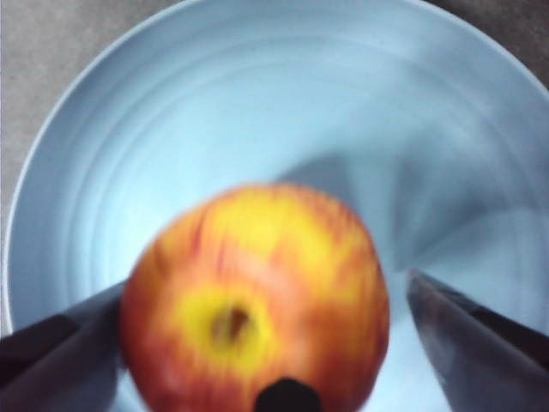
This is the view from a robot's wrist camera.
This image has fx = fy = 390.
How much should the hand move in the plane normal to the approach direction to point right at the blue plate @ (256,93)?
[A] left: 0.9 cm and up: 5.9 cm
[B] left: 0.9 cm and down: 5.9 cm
A
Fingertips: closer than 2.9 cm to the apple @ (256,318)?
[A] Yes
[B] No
B
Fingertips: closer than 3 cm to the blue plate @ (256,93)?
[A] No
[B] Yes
A
